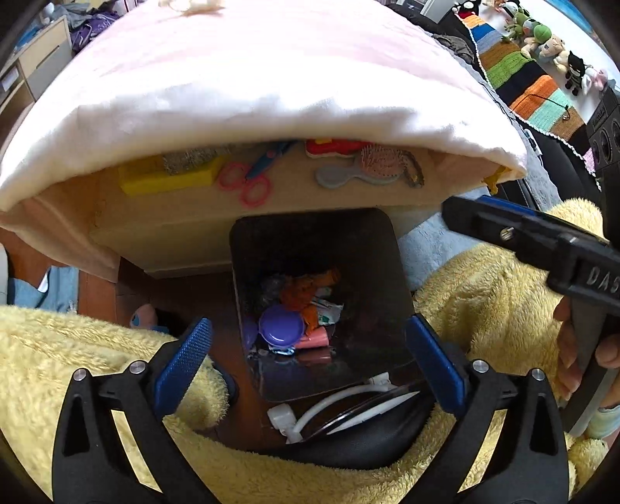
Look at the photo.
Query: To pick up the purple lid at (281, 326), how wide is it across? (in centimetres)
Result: 8 centimetres.
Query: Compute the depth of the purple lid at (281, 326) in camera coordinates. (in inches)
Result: 15 inches.
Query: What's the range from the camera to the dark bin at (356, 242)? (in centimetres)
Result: 36 centimetres.
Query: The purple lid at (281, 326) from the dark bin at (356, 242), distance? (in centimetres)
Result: 19 centimetres.
